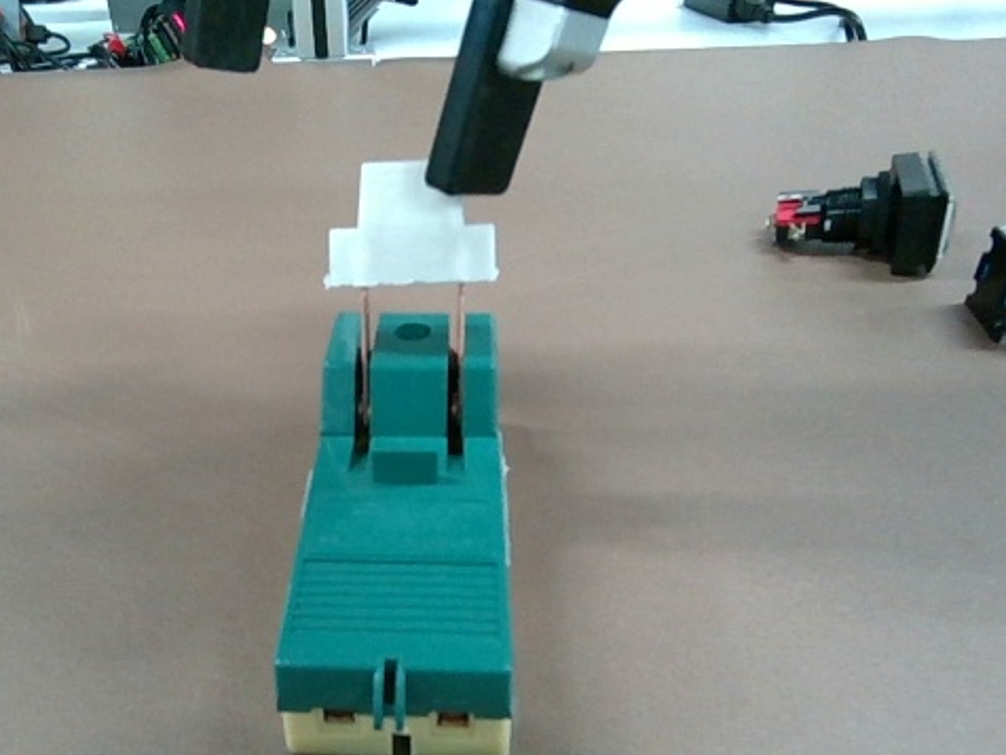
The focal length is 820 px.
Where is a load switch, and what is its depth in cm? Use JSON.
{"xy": [396, 559], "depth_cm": 16.7}
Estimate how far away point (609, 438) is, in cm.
24.8
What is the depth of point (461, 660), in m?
0.15
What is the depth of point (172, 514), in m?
0.23
